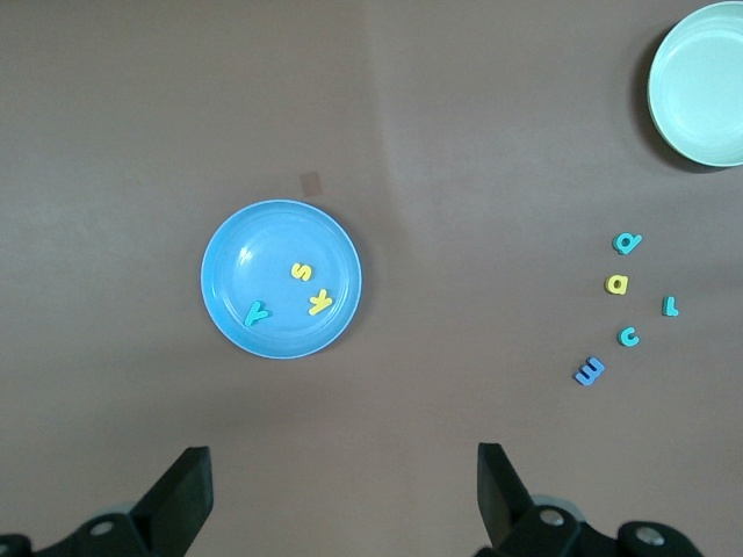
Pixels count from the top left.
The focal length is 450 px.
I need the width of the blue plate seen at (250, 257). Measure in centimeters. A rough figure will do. 20 cm
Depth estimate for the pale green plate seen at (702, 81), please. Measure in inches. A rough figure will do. 22 in
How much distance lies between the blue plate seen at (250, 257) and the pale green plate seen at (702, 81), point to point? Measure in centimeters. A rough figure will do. 61 cm
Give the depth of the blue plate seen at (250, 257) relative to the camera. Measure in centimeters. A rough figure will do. 57 cm
